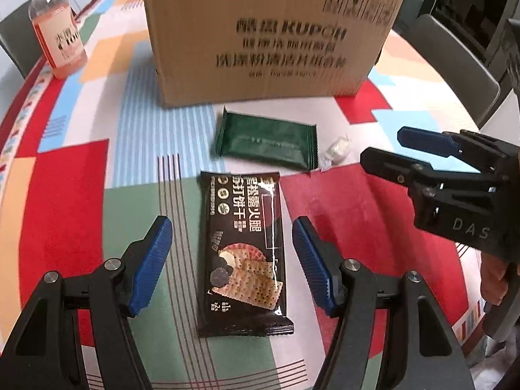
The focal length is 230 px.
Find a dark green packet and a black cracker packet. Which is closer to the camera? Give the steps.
Dark green packet: at (266, 143), depth ≈ 19.8 cm
Black cracker packet: at (244, 253), depth ≈ 14.0 cm
Compare the depths: 14.0 < 19.8
Closer to the camera: black cracker packet
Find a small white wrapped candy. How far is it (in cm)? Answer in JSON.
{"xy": [337, 150], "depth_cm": 20.5}
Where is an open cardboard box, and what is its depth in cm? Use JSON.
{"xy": [265, 31], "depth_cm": 16.4}
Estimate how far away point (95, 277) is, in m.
0.06
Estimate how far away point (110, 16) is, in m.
0.38
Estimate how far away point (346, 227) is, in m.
0.17
